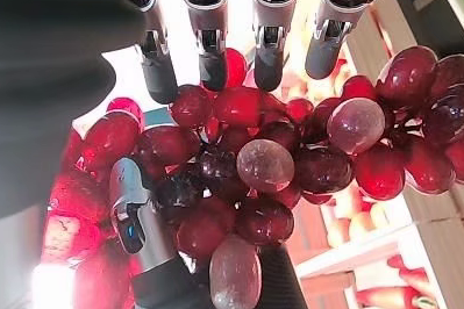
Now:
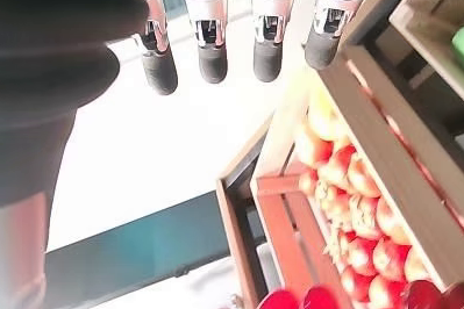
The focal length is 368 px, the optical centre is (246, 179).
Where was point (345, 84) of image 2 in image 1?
out of view
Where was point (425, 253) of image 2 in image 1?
hidden
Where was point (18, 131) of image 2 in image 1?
on the gripper
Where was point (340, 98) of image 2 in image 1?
hidden
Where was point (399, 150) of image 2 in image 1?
hidden
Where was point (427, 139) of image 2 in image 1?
hidden
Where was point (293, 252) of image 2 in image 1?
hidden
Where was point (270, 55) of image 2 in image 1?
moved
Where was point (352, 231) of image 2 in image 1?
hidden
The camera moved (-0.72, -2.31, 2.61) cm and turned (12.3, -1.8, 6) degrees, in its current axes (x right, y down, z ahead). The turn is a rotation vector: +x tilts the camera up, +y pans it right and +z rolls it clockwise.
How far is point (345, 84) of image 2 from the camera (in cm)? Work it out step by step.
In image 1: out of view, so can't triangulate
Estimated depth ≈ 54.4 cm
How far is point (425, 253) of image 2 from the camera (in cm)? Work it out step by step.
In image 1: hidden, so can't triangulate
Estimated depth ≈ 36.2 cm
